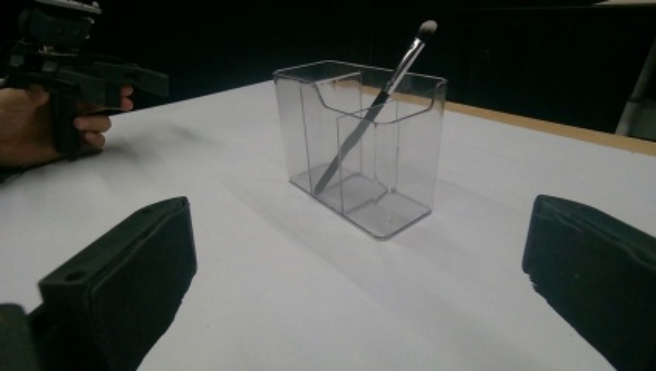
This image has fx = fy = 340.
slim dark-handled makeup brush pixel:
(x=375, y=108)
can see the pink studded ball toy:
No
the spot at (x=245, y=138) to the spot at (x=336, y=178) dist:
8.5 inches
